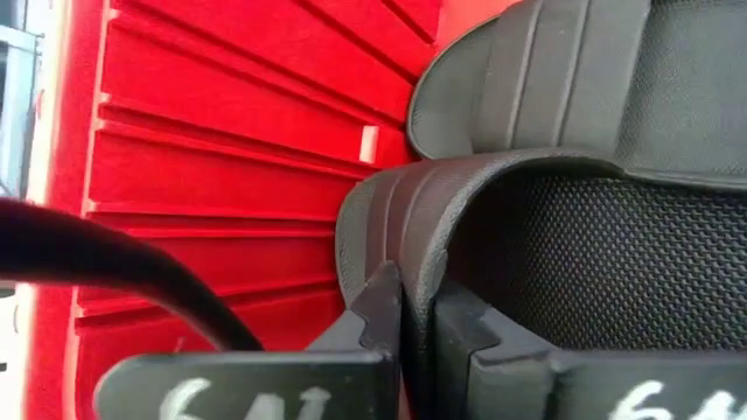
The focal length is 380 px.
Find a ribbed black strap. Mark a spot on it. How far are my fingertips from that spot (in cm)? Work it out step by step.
Where the fingertips would meet: pixel (411, 280), depth ~ 11.0 cm
Ribbed black strap: pixel (564, 53), depth ~ 17.3 cm
Forward = object depth - fingertip depth = 17.3 - 11.0 = 6.3 cm
Right of the fingertips ~ 7.7 cm
Down from the fingertips ~ -9.3 cm
Total distance = sqrt(forward**2 + right**2 + down**2) = sqrt(6.3**2 + 7.7**2 + (-9.3)**2) = 13.6 cm
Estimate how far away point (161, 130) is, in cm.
12.3
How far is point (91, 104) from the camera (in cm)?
10.6
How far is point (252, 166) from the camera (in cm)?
15.5
